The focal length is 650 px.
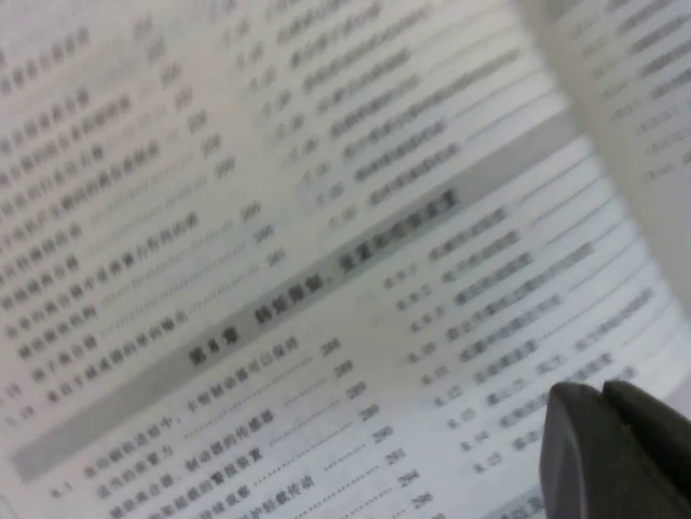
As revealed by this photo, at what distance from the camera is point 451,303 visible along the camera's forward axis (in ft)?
0.518

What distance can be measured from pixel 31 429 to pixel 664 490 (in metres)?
0.139

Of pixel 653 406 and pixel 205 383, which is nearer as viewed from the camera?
pixel 653 406

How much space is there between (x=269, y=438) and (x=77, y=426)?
0.046 meters

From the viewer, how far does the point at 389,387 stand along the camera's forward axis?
0.517ft

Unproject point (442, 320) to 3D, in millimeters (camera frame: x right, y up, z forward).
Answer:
(24, -13, 158)

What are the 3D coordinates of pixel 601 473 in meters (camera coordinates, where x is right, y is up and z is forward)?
(0.032, -0.025, 0.081)

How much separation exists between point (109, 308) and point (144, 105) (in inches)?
1.93

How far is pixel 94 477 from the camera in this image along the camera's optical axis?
158 millimetres

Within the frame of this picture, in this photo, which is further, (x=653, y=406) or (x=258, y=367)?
(x=258, y=367)

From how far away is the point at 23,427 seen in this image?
0.158 metres

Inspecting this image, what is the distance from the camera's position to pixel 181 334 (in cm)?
15.7

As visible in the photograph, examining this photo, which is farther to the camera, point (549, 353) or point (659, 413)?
point (549, 353)

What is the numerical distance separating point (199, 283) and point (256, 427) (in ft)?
0.122

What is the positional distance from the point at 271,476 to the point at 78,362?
54 mm

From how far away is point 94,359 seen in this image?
15.7 centimetres

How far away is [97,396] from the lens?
157 mm

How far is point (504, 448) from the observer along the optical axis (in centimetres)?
15.8

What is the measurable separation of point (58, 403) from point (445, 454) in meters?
0.094

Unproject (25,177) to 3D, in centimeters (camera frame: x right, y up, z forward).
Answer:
(-7.5, 2.2, 15.7)

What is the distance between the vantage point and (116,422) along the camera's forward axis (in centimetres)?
15.7
